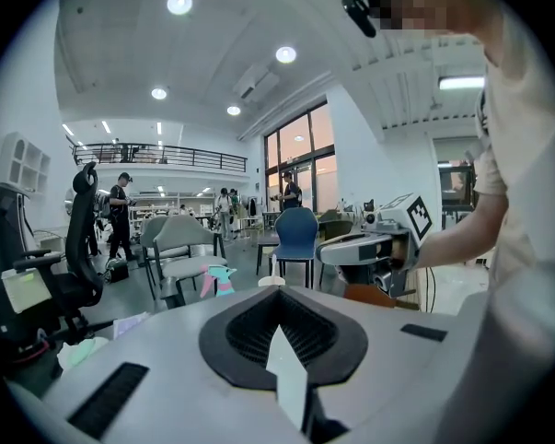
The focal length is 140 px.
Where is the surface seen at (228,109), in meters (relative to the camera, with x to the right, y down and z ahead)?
(-1.825, -4.256, 4.217)

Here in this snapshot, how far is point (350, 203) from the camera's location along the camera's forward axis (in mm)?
2826

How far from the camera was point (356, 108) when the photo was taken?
8.976 feet

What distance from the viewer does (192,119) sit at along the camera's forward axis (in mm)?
4555

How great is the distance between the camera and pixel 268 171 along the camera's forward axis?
5.864m

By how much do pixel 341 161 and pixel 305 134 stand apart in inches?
78.79

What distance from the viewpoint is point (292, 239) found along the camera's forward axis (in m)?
1.399

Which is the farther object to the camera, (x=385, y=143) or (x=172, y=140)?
(x=172, y=140)

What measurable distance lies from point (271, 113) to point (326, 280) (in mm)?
5822

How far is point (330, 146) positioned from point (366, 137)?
1.146 meters

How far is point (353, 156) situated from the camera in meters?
3.088

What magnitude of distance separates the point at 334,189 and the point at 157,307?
14.599 feet

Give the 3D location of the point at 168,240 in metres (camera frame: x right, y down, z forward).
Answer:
(-0.843, 0.151, 0.917)

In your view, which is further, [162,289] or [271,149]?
[271,149]

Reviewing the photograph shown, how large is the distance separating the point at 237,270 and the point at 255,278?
0.386 meters

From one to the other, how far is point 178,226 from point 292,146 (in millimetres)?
5048

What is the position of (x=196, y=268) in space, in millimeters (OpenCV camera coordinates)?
(-508, 296, 783)

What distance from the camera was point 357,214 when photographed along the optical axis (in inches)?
102.83

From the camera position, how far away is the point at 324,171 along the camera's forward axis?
161.84 inches

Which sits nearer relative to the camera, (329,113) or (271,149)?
(329,113)

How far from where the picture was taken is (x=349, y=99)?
2.789 m

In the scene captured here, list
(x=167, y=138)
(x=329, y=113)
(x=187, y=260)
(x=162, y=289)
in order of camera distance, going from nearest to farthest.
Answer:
(x=162, y=289), (x=187, y=260), (x=329, y=113), (x=167, y=138)

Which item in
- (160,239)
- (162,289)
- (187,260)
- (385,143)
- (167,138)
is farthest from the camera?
(167,138)
